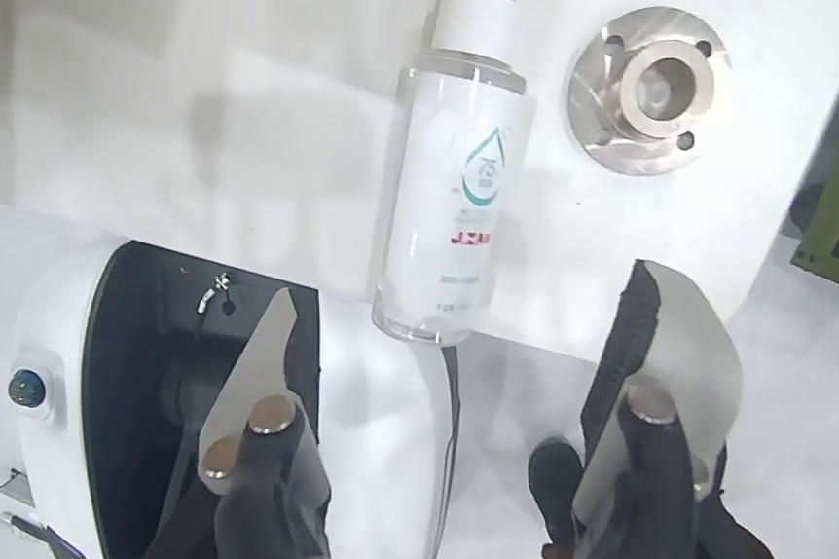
(1) If the robot exchanged the positions of the round metal flange at (649, 85) and the small spray bottle at (467, 113), would the round metal flange at (649, 85) appear on the left or right of the small spray bottle at (467, 113)?
[1] left
[2] right
Solution: 1
(2) To pan the camera from the round metal flange at (649, 85) toward the small spray bottle at (467, 113), which way should it not turn, left or right?
[1] left
[2] right
Solution: 2
